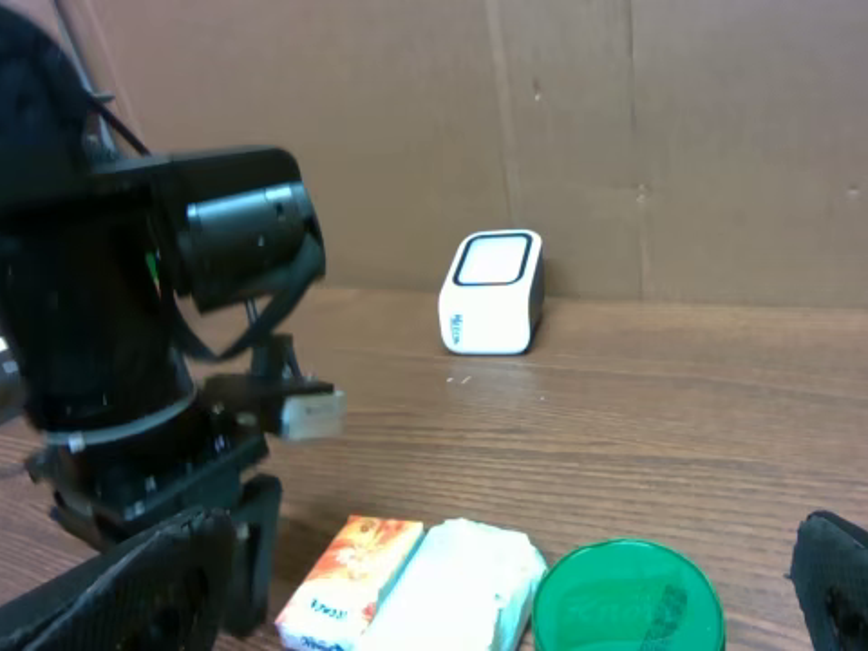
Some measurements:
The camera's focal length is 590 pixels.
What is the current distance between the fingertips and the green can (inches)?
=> 5.2
